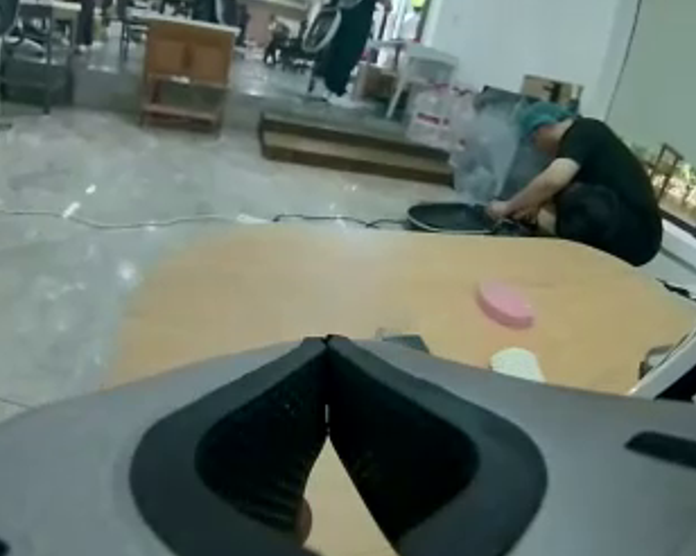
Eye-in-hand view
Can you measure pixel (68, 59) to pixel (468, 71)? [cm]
352.0 centimeters.
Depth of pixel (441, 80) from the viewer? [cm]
275.9 centimeters.
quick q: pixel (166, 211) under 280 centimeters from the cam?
Yes.
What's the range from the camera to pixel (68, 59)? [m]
1.666 meters.
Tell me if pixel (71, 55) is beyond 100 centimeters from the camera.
Yes.
